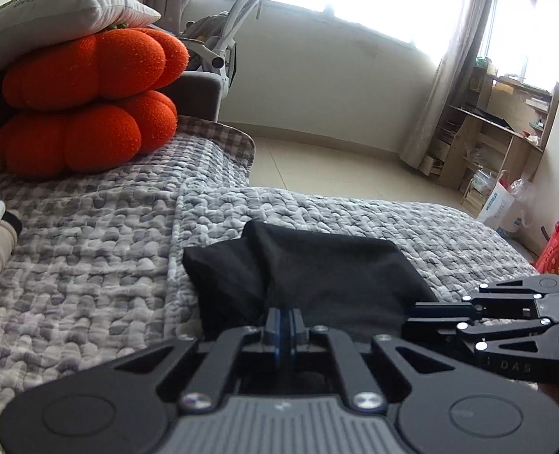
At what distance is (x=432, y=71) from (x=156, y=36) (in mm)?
2548

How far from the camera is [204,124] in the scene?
660 mm

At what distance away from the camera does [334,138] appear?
2.33 meters

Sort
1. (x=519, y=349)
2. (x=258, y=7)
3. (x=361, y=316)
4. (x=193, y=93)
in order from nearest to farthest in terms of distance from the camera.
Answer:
1. (x=519, y=349)
2. (x=361, y=316)
3. (x=193, y=93)
4. (x=258, y=7)

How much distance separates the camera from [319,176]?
1.74 meters

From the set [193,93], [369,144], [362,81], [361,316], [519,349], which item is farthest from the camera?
[369,144]

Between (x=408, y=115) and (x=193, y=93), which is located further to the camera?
(x=408, y=115)

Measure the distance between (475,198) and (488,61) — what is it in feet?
4.58

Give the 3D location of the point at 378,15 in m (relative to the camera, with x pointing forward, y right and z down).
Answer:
(1.822, 0.791, -1.753)

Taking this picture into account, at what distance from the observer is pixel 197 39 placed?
113.7cm

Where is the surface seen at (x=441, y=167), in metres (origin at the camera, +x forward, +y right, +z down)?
(2.229, 1.403, -0.536)

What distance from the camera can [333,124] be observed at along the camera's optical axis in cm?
227.4

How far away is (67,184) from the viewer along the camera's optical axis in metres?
0.34

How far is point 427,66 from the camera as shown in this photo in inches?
81.18

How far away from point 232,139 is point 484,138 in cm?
236.1

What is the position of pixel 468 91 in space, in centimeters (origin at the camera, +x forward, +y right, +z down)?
(214.9, 179.5, -133.7)

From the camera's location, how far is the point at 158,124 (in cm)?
44.2

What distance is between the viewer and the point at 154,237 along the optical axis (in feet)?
0.92

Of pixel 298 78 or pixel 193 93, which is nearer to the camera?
pixel 193 93

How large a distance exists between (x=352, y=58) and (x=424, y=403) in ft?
8.06

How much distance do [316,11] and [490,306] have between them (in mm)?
2346

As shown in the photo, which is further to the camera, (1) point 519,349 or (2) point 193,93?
(2) point 193,93

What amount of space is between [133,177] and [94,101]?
15.5cm
